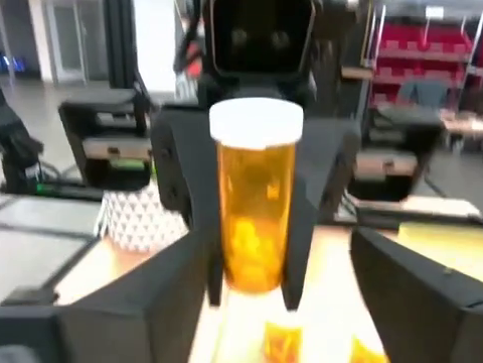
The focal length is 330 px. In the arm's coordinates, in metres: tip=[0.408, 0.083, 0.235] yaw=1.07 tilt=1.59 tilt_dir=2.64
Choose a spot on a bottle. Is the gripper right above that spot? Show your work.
Bottle: pixel (252, 202)
Where the gripper would land: (279, 238)
Error right in the image ≈ -0.010 m
Error up in the image ≈ -0.008 m (as if seen from straight overhead; perspective puts the point's pixel above the landing spot)
Image right, in the arm's axes = (cos(yaw), sin(yaw)) = (cos(1.07), sin(1.07)) = (0.480, 0.877)
Image up, in the arm's axes = (-sin(yaw), cos(yaw)) = (-0.877, 0.480)
Move = error right × image right + error up × image up = -0.010 × (0.480, 0.877) + (-0.008) × (-0.877, 0.480) = (0.002, -0.013) m
Target = tip + move = (0.408, 0.083) + (0.002, -0.013) = (0.410, 0.070) m
Distance to move = √(0.002² + (-0.013)²) = 0.013 m
Lined up (within 0.02 m)? 0.013 < 0.02, so yes
